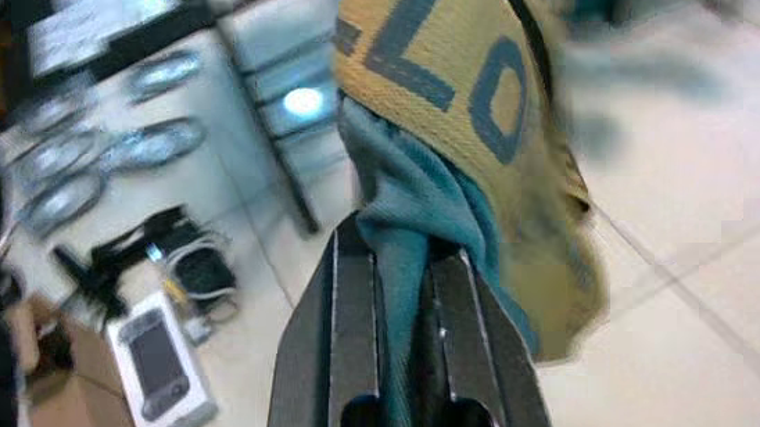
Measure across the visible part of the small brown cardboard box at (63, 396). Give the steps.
Real size: about 13.4 cm
Endpoints: (30, 405), (119, 383)
Apparent size = sqrt((119 - 30)^2 + (405 - 383)^2) = 92 px
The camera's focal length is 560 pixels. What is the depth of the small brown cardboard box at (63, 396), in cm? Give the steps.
Distance = focal length * real size / apparent size = 560 * 13.4 / 92 = 81.6 cm
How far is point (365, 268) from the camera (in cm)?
7.9
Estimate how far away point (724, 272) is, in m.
0.884
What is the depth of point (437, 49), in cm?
8.7
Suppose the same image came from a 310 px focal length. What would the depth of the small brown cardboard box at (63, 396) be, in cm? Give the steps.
Distance = focal length * real size / apparent size = 310 * 13.4 / 92 = 45.2 cm
